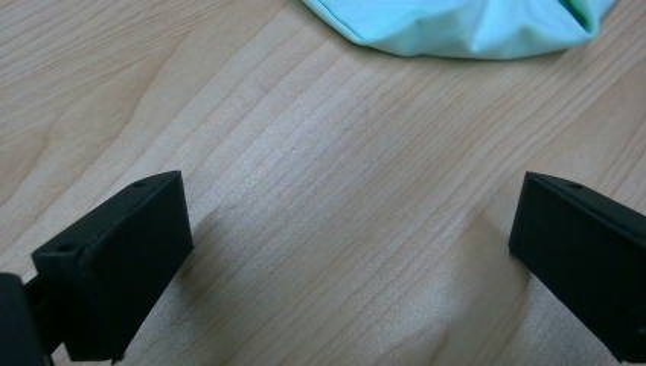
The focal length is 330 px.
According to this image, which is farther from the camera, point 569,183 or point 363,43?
point 363,43

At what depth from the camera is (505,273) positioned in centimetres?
9.3

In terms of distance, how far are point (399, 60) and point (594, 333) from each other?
0.326ft

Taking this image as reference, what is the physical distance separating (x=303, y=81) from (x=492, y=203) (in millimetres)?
75

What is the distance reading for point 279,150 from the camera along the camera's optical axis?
108 mm

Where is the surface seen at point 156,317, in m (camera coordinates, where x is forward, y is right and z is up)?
(0.088, -0.045, -0.036)

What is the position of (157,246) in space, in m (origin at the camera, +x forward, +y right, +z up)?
(0.070, -0.035, -0.013)

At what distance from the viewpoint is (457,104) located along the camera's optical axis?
116 mm

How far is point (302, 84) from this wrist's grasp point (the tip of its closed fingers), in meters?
0.047

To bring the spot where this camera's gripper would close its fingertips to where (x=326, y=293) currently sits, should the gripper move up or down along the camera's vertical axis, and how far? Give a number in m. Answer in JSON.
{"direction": "down", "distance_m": 0.023}

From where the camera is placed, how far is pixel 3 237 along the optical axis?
96mm

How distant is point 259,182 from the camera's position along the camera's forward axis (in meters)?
0.104

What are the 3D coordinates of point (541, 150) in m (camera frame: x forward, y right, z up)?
(0.109, 0.072, 0.011)

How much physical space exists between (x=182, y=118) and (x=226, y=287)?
6.0 centimetres

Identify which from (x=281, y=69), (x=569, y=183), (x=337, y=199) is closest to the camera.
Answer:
(x=569, y=183)

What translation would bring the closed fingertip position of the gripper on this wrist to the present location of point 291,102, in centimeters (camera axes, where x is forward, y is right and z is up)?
(0.2, -2.1, 3.6)

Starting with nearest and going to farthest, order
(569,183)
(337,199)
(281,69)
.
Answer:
(569,183) < (337,199) < (281,69)

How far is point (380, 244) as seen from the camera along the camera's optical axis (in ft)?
0.315

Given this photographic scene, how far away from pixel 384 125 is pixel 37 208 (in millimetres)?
112

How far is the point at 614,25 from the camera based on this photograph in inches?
5.18

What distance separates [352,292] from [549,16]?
0.127m

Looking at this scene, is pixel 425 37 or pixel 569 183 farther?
pixel 425 37

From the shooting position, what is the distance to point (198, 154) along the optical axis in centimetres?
10.8

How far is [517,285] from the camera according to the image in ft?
0.299

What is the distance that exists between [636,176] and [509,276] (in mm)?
57

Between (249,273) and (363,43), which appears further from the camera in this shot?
(363,43)

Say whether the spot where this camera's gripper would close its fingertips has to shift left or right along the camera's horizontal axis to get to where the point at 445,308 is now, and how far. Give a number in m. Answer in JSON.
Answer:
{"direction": "right", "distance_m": 0.023}
